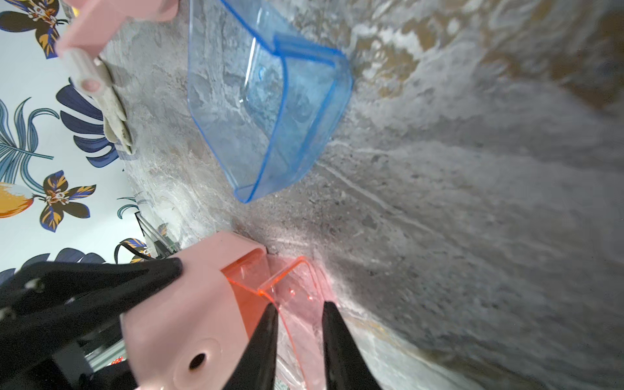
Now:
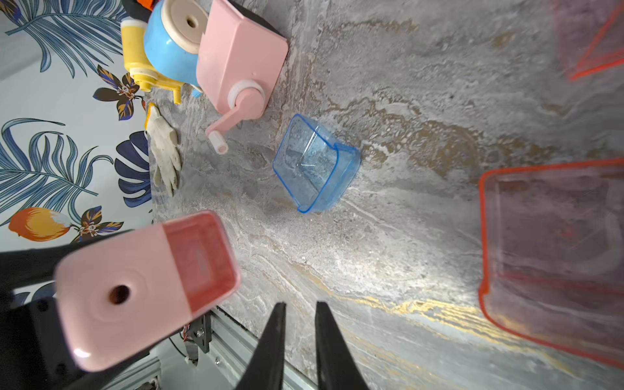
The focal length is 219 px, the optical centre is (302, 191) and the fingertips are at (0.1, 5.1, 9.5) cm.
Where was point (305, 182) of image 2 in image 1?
[259, 133]
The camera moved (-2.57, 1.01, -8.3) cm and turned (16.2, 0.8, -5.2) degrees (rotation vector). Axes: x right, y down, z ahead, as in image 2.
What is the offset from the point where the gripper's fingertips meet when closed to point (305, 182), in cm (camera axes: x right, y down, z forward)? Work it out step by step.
Match in image 1: (259, 133)
Lens distortion: small
Without the rotation = (259, 133) rotated by (-16.2, -0.8, 5.2) degrees = (260, 192)
Parallax in x = 260 - 305 = -45 px
Pixels from centre = 260 - 302 = -42 px
Depth = (focal length * move right - pixels from centre * move ahead) / parallax = (219 * (-2.57) - (-42) * (-8.3)) / (-45) = (-562.83 - 348.6) / (-45) = -911.43 / (-45) = 20.3 cm
Right of the camera = (x - centre x) * depth / focal length = (305 - 302) * 20.3 / 219 = 0.3 cm
Down from the camera = (y - centre y) * depth / focal length = (182 - 191) * 20.3 / 219 = -0.8 cm
From the fingertips = (right, down, depth) - fingertips = (0.3, -0.8, 20.3) - (0.1, 5.1, 9.5) = (0.2, -5.9, 10.8) cm
Would closing now pinch that exact spot? no
